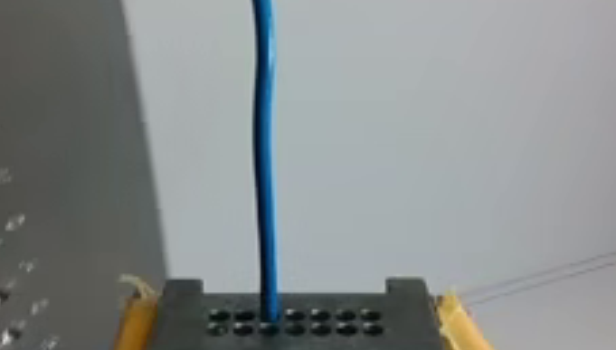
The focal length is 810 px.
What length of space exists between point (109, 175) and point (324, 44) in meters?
0.803

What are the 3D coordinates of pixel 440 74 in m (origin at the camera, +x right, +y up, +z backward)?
(0.187, 0.141, -1.168)

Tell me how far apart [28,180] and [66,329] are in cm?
7.1

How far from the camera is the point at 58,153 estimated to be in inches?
10.75

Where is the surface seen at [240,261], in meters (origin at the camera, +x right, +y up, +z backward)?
(-0.095, -0.121, -1.131)

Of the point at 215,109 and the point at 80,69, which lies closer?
the point at 80,69

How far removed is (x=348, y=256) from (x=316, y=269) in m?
0.057

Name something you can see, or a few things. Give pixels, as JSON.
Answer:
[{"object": "cable", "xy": [264, 134]}]

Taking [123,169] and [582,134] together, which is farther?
[582,134]

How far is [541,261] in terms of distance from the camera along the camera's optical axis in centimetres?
148.8

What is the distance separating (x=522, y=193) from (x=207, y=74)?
649 millimetres

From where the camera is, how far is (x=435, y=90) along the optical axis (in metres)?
1.182

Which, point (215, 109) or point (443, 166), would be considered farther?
point (443, 166)

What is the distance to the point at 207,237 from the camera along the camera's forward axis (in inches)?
42.81

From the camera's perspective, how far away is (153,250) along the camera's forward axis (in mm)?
309

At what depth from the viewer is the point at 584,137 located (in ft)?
4.447

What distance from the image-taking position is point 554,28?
3.936 feet

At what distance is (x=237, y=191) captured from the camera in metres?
1.064
